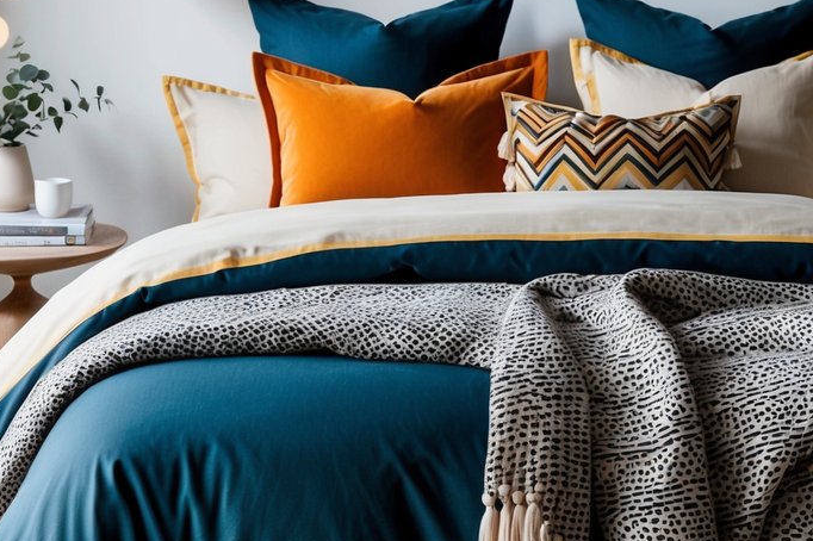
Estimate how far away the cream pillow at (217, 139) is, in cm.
329.5
